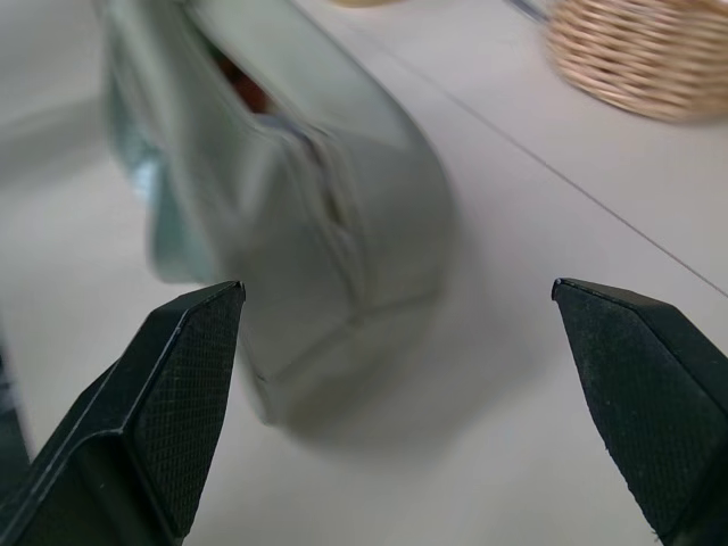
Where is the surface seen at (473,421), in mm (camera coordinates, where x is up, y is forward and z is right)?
(-69, 208, 54)

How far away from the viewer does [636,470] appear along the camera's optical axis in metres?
0.073

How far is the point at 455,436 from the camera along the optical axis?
0.206m

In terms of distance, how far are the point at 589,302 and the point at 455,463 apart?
133 mm

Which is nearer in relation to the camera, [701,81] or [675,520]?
[675,520]

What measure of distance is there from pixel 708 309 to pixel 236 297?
281 millimetres

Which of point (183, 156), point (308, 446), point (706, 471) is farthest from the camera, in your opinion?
point (308, 446)

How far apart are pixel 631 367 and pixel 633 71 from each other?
1.165 feet

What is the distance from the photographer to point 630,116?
1.200 ft

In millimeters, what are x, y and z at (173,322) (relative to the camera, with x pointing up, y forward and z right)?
(-8, 73, -30)

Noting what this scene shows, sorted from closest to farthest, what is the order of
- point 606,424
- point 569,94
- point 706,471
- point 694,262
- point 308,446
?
point 706,471 < point 606,424 < point 308,446 < point 694,262 < point 569,94

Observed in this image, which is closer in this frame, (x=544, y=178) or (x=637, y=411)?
(x=637, y=411)

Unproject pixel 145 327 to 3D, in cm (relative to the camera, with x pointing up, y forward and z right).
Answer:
(-0.9, 7.3, -3.5)

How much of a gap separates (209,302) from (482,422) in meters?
0.162

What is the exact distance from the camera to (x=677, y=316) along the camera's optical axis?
0.073 meters

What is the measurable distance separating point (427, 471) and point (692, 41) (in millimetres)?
341

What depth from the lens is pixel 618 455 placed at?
3.07 inches

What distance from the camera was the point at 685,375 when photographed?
2.47 inches

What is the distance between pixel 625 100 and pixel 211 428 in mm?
402

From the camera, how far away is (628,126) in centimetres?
35.8

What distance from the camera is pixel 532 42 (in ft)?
1.449

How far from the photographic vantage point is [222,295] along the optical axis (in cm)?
9.1

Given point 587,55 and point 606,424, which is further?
point 587,55
